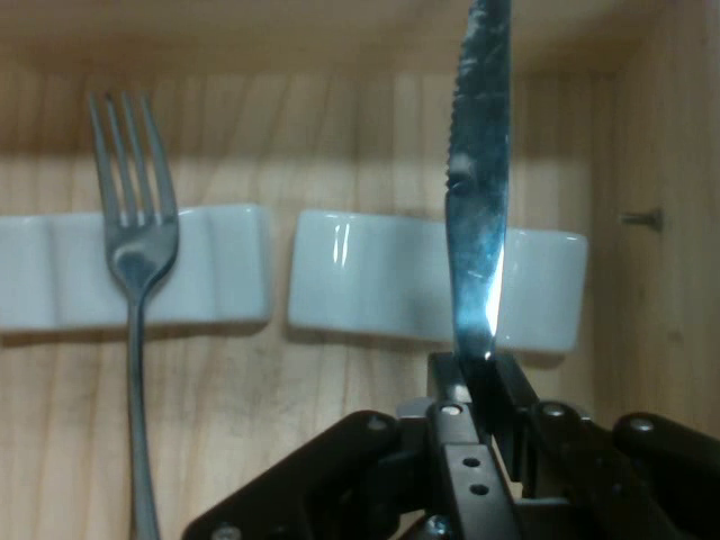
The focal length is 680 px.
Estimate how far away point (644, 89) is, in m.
0.26
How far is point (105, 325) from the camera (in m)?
0.26
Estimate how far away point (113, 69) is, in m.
0.28
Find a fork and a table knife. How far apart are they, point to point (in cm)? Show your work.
Fork: pixel (133, 242), depth ≈ 26.1 cm
Table knife: pixel (478, 181), depth ≈ 17.1 cm
Difference in the image plane ≈ 11.7 cm
Depth difference = 26.1 - 17.1 = 9.0 cm
Total distance = √(difference in the image plane² + depth difference²) = √(11.7² + 9.0²) = 14.8 cm
